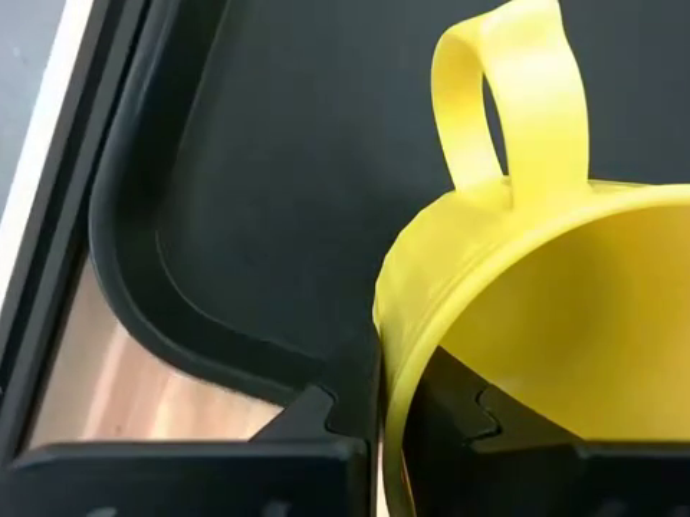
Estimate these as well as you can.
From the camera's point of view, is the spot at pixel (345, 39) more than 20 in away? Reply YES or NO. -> NO
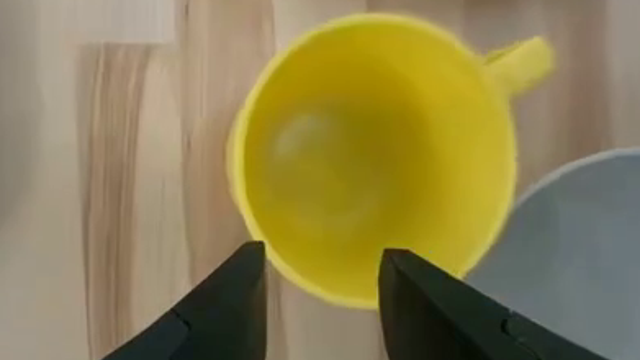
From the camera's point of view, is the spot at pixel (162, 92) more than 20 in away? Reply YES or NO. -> NO
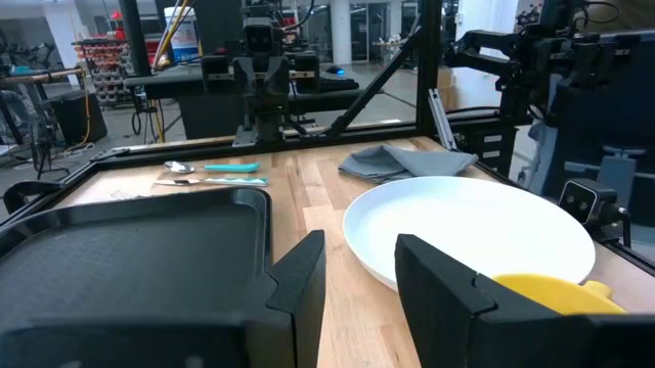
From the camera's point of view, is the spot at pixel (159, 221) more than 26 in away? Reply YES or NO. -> NO
